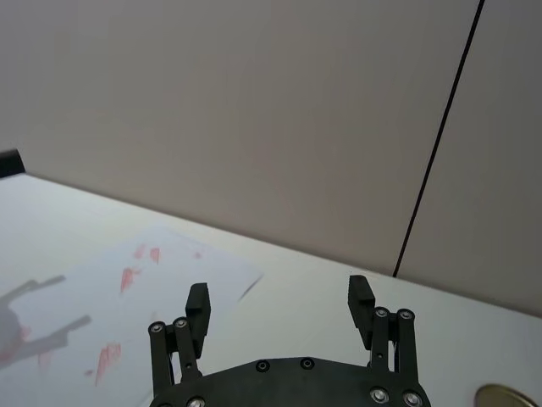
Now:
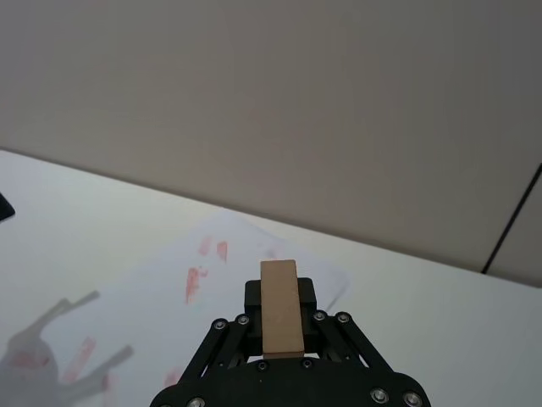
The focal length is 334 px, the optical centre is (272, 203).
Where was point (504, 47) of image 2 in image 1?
[389, 101]
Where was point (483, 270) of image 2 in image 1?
[394, 274]
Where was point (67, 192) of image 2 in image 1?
[36, 198]
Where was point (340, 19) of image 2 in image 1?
[278, 72]
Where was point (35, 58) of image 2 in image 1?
[27, 81]
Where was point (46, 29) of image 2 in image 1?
[42, 59]
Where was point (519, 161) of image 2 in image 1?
[407, 184]
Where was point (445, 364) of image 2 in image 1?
[349, 337]
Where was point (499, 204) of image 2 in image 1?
[397, 219]
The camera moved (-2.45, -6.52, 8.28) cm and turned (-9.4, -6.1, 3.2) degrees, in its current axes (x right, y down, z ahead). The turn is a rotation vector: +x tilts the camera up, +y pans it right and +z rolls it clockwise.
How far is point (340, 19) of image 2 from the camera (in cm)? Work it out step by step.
Match in image 1: (278, 72)
Lens distortion: small
Corrected for the turn = (278, 72) rotated by (9.4, 6.1, -3.2) degrees = (306, 1)
Disparity in x = 306 - 340 = -34 px
Pixels from centre = 306 - 272 = 34 px
Depth = (focal length · move right - pixels from centre · move ahead) / disparity = (334 · (-2.45) - 34 · 8.28) / (-34) = (-818.3 - 281.52) / (-34) = -1099.82 / (-34) = 32.3 cm
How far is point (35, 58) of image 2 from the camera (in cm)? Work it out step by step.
Match in image 1: (27, 81)
Lens distortion: small
Corrected for the turn = (27, 81) rotated by (9.4, 6.1, -3.2) degrees = (55, 39)
Disparity in x = 55 - 35 = 20 px
Pixels from centre = 55 - 272 = -217 px
Depth = (focal length · move right - pixels from centre · move ahead) / disparity = (334 · (-2.45) - (-217) · 8.28) / 20 = (-818.3 - (-1796.76)) / 20 = 978.46 / 20 = 48.9 cm
